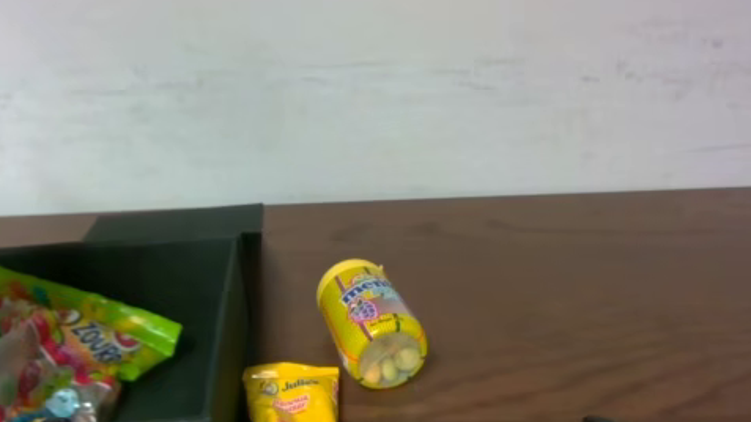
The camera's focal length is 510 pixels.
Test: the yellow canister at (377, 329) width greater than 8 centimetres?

no

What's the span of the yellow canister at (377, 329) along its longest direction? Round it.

10 centimetres

